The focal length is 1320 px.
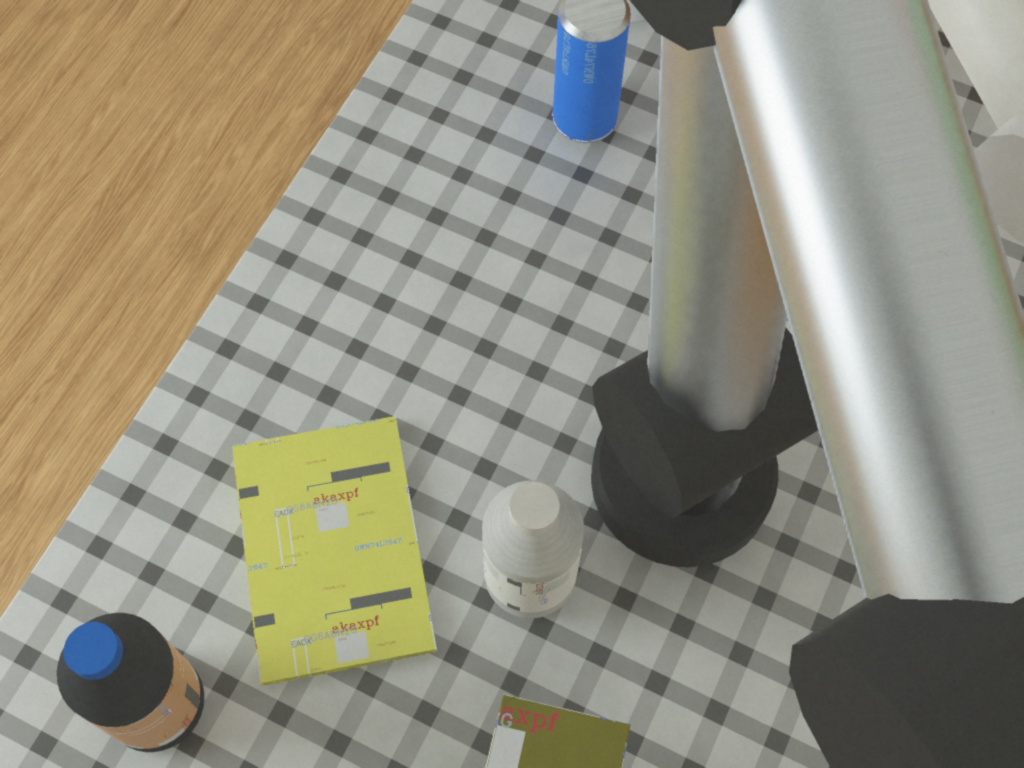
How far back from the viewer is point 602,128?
3.462 ft

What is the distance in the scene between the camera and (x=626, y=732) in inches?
26.90

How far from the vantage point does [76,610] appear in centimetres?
90.9

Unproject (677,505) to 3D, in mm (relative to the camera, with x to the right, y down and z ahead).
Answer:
(100, 74, 799)

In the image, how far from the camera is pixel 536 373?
3.237 feet

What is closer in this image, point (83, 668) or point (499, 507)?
point (83, 668)

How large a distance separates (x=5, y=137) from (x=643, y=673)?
165.2 centimetres

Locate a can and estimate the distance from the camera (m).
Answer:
(589, 67), 0.981 m

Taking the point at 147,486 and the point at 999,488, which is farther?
the point at 147,486

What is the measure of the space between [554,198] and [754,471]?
0.282 meters

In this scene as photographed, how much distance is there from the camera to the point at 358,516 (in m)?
0.929

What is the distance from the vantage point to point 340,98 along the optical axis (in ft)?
7.131

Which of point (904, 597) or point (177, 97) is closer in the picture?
point (904, 597)

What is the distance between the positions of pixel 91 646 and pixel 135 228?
1.423m

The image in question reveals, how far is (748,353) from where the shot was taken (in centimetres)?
71.0

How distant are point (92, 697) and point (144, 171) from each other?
1.487m

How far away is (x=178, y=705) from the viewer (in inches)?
32.48

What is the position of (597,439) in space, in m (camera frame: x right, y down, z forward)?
(0.060, 0.039, 0.931)
